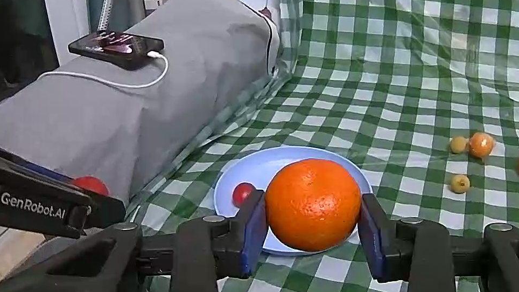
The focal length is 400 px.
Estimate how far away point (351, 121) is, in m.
0.67
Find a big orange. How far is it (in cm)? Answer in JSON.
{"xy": [312, 199], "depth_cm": 12.5}
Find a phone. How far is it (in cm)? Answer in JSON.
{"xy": [127, 51], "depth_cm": 51.3}
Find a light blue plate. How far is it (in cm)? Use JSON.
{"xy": [261, 165], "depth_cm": 55.3}
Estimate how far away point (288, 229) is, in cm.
12.5
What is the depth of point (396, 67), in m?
0.80
